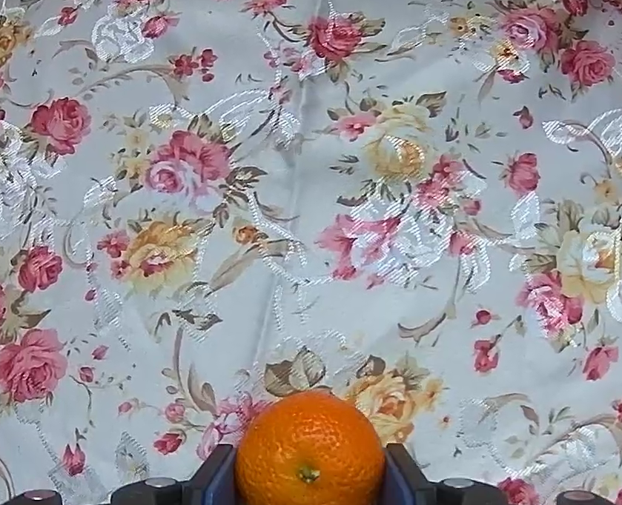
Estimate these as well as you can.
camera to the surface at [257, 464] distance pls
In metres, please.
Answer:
0.130 m
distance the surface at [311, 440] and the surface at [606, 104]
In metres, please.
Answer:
0.178 m
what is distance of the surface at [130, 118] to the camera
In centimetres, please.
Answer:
19.2 cm
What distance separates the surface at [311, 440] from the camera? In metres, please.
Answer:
0.129 m
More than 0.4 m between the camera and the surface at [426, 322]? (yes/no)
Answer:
no
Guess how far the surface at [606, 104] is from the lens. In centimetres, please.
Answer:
20.1 cm
